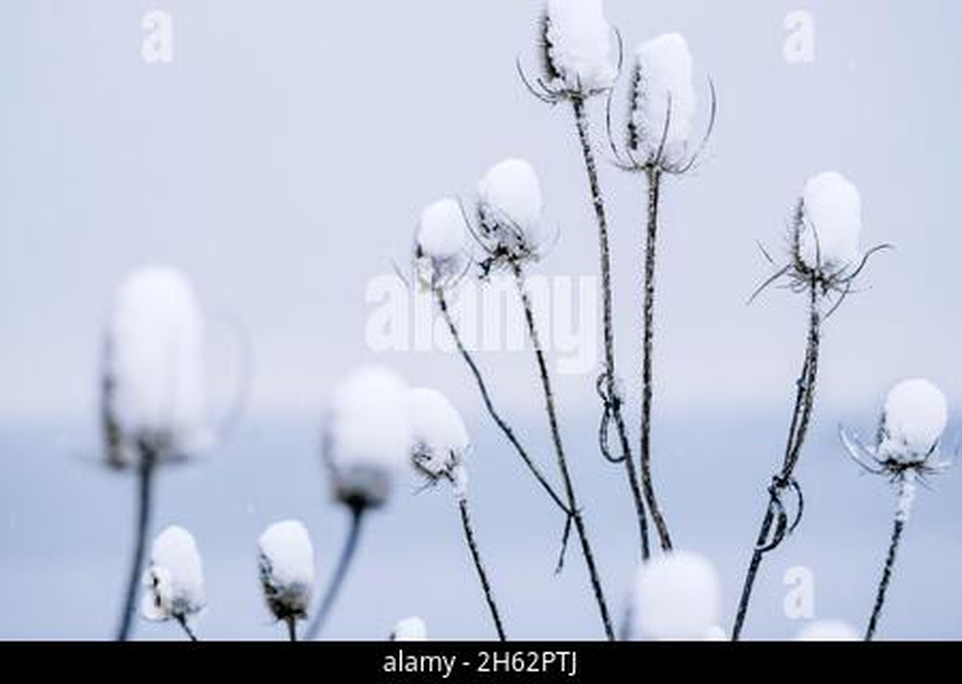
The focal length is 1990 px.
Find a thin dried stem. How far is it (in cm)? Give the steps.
Location: (610, 321)
Endpoints: (580, 99), (644, 556)
Size in the image = sqrt((644 - 580)^2 + (556 - 99)^2) = 461 px
Real size: about 28.3 cm
Depth = focal length * real size / size in the image = 1990 * 28.3 / 461 = 122.2 cm
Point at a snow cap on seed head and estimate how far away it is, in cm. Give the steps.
Location: (154, 370)
Endpoints: (150, 456), (157, 268)
Size in the image = sqrt((157 - 150)^2 + (456 - 268)^2) = 188 px
Real size: about 7.2 cm
Depth = focal length * real size / size in the image = 1990 * 7.2 / 188 = 76.2 cm
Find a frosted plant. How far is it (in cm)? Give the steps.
Location: (655, 159)
Endpoints: (663, 35), (663, 548)
Size in the image = 548 - 35 = 513 px
Real size: about 32.7 cm
Depth = focal length * real size / size in the image = 1990 * 32.7 / 513 = 126.8 cm
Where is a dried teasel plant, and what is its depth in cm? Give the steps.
Location: (826, 291)
Endpoints: (736, 638), (839, 176)
Size in the image = sqrt((839 - 736)^2 + (638 - 176)^2) = 473 px
Real size: about 30.5 cm
Depth = focal length * real size / size in the image = 1990 * 30.5 / 473 = 128.3 cm
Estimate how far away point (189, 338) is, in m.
0.762
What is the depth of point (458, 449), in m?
1.317
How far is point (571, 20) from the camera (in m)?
1.299
